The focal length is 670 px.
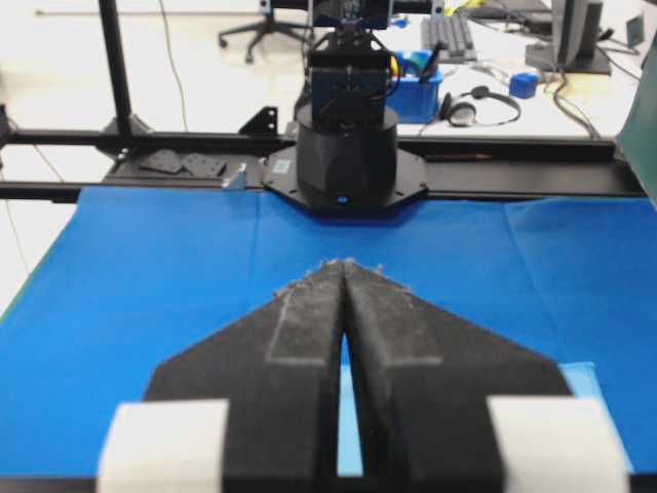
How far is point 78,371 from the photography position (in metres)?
0.54

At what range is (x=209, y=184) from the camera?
808 millimetres

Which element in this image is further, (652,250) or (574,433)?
(652,250)

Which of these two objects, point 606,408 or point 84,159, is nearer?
point 606,408

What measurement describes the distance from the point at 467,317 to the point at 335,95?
1.965 ft

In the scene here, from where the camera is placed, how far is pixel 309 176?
75.3 cm

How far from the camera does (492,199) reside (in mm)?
789

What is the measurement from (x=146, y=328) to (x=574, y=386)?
53.5 cm

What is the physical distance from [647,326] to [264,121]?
0.53 metres

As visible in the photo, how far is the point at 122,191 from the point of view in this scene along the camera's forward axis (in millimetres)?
792

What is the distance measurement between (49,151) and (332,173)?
44.2cm

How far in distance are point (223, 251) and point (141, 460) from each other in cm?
61.4

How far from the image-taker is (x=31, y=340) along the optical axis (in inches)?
22.23

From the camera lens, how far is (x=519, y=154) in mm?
874

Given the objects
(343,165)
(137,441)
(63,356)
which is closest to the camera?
(137,441)

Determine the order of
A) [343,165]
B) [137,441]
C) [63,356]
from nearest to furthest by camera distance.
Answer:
[137,441]
[63,356]
[343,165]

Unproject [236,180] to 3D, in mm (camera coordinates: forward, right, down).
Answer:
(790, -104, -90)

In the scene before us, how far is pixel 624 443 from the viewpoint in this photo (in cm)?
7.7

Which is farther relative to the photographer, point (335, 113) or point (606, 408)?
point (335, 113)

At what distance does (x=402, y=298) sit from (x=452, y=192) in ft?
2.23

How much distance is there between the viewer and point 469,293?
62.4cm

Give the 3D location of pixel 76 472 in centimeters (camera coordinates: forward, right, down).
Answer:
(7.7, -2.9, 2.5)

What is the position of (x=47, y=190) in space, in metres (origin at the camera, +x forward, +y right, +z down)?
(0.816, -0.339, -0.080)
